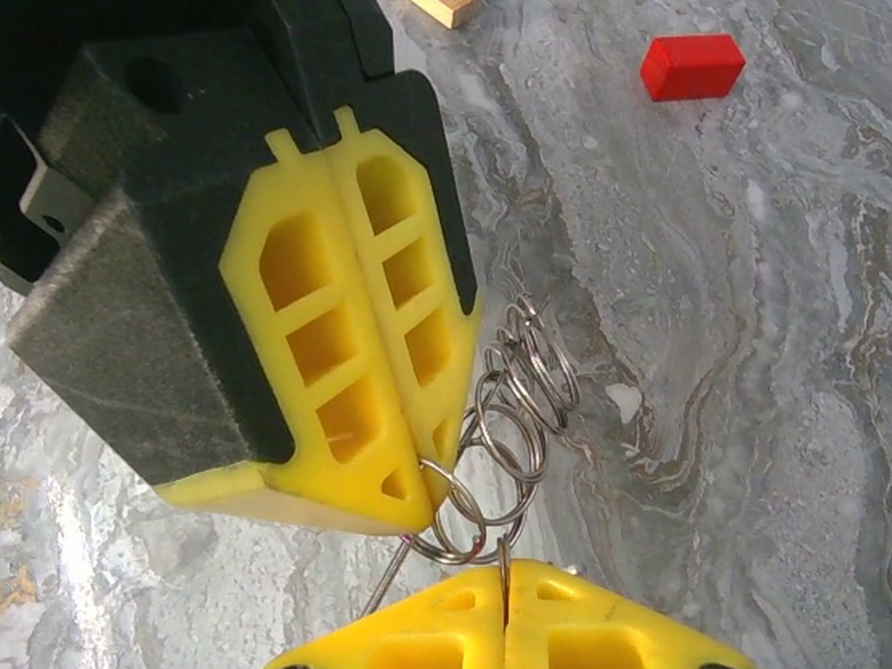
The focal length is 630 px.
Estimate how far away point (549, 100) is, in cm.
41.7
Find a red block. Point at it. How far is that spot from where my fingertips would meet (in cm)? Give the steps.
Where the fingertips would meet: at (505, 597), depth ≈ 9.3 cm
Red block: at (685, 66), depth ≈ 41.0 cm
Forward = object depth − fingertip depth = 41.0 − 9.3 = 31.7 cm
Right of the fingertips ≈ 12.3 cm
Down from the fingertips ≈ -22.9 cm
Distance = √(forward² + right² + down²) = √(31.7² + 12.3² + (-22.9)²) = 41.0 cm
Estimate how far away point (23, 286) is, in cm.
9.9
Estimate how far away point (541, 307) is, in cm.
34.5
